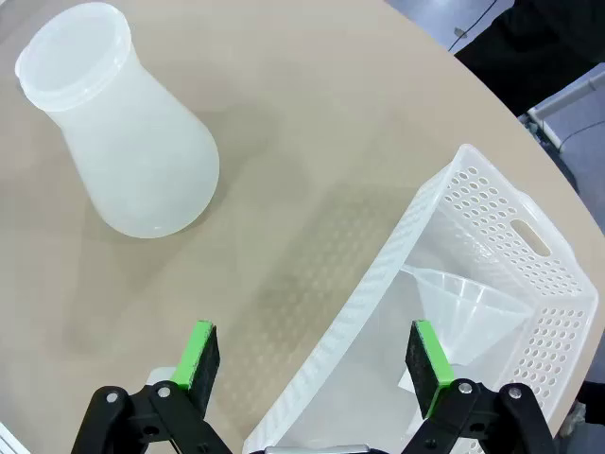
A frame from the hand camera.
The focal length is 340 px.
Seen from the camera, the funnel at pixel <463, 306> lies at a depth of 28.6 centimeters.
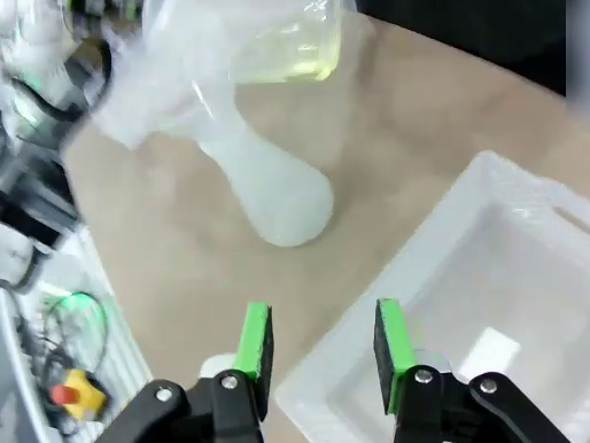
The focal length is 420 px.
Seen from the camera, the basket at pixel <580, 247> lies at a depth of 32.9 centimeters.
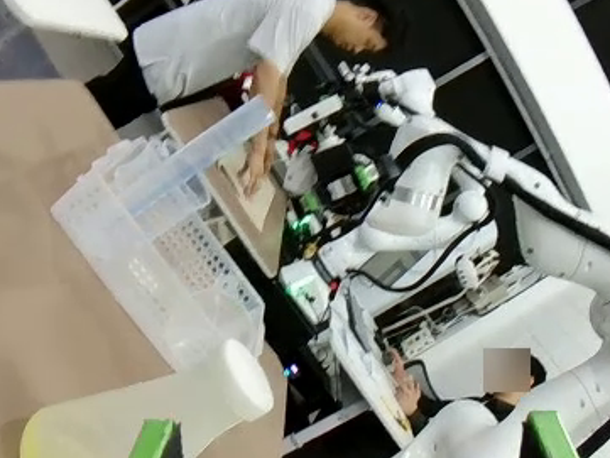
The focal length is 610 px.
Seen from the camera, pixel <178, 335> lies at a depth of 64.1 centimeters.
